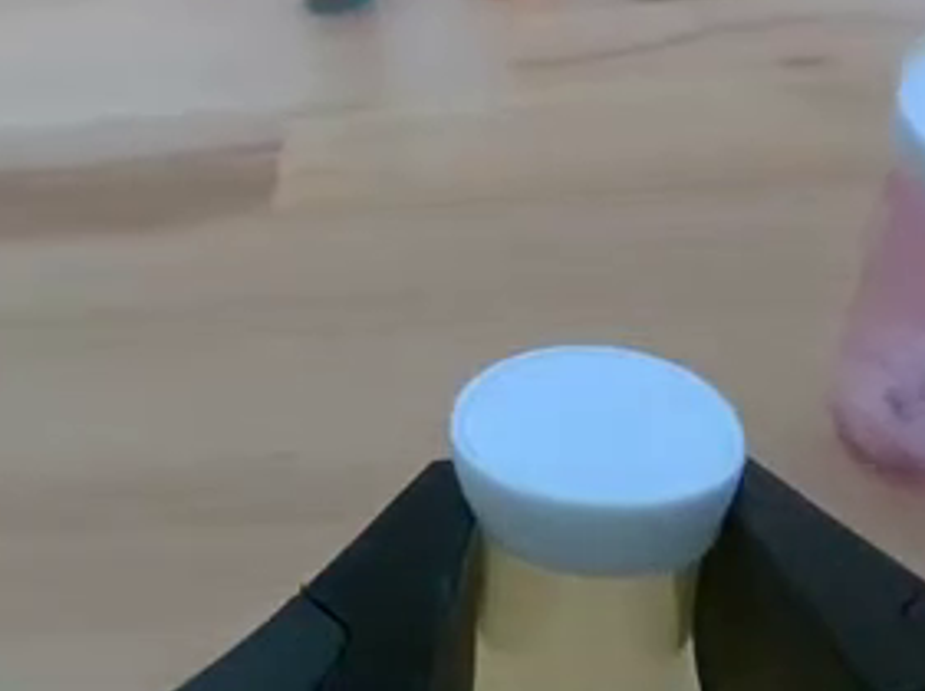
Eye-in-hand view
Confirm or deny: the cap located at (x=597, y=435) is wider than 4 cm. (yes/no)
no
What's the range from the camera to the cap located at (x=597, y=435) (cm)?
9.7 cm
